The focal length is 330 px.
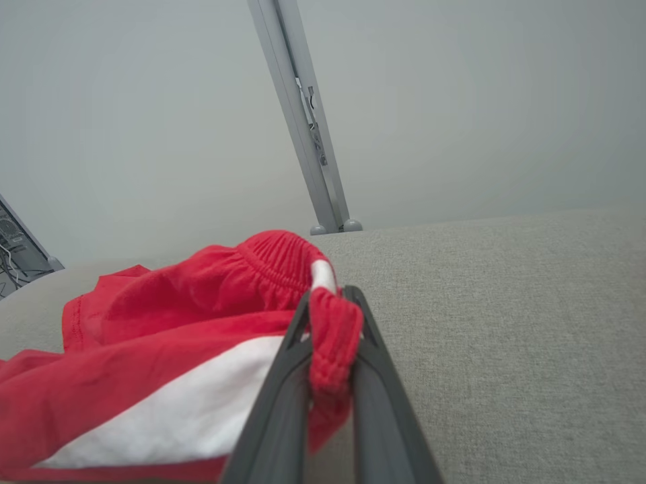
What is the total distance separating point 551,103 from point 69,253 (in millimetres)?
1287

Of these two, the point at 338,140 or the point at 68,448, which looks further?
the point at 338,140

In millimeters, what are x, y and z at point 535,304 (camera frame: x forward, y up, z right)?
(220, -43, 144)

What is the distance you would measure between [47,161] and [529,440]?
3.621ft

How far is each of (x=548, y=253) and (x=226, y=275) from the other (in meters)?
0.266

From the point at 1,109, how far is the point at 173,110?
1.624ft

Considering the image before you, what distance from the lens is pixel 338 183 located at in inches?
26.69

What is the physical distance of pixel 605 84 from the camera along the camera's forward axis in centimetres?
46.2

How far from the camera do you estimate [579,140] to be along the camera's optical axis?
50.7cm

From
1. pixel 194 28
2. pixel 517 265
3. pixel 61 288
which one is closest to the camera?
pixel 517 265

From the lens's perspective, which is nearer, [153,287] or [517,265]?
[153,287]

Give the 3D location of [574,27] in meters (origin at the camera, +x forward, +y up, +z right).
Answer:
(0.444, 0.286, 0.334)

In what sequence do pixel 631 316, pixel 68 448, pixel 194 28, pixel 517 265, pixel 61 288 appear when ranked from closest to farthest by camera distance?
pixel 68 448 → pixel 631 316 → pixel 517 265 → pixel 61 288 → pixel 194 28

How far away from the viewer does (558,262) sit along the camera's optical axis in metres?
0.255

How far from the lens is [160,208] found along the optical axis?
83.1 centimetres

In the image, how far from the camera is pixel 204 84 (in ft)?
2.075

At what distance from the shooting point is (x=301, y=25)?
0.551 m

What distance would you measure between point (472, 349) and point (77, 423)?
0.656ft

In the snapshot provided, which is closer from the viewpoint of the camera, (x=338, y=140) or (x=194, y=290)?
(x=194, y=290)

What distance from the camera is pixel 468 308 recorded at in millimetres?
232

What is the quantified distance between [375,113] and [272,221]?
1.027ft

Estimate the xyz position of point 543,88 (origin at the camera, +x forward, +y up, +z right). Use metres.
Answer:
(0.490, 0.224, 0.321)

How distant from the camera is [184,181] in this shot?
30.14 inches
